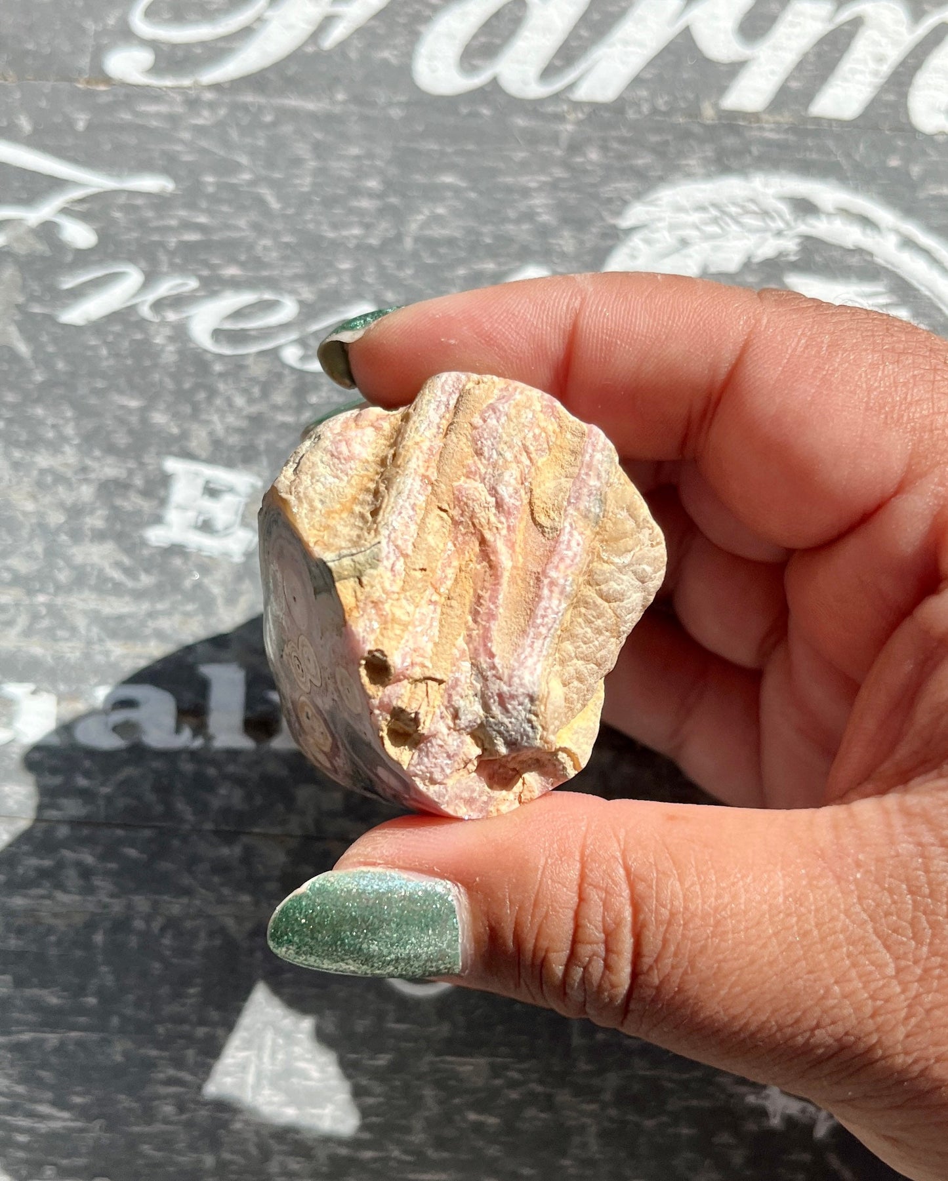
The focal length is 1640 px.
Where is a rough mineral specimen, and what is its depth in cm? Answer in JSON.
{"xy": [452, 593], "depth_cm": 18.3}
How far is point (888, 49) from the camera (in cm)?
26.6
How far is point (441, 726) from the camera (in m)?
0.182
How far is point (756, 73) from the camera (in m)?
0.266
